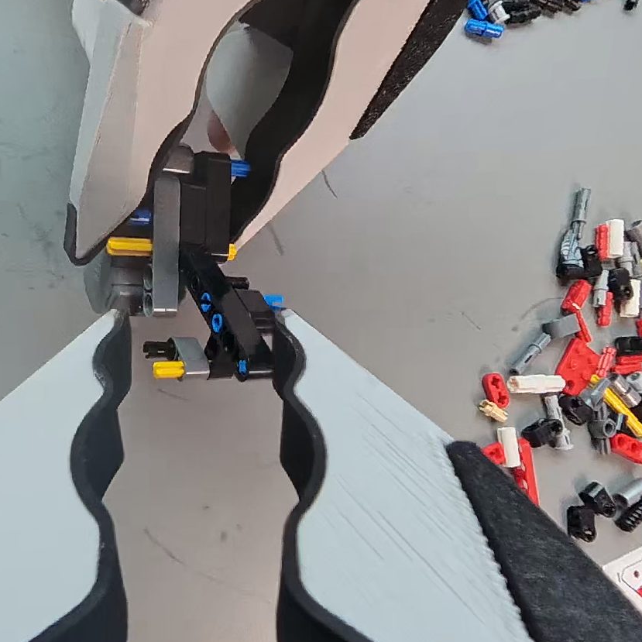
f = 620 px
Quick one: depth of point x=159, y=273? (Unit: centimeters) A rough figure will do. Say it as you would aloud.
seventeen centimetres
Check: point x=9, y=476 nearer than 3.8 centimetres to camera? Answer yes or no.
no
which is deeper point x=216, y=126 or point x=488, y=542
point x=216, y=126
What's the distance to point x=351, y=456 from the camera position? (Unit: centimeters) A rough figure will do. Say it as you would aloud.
nine centimetres
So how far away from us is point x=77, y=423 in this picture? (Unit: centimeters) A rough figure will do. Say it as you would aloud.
nine centimetres
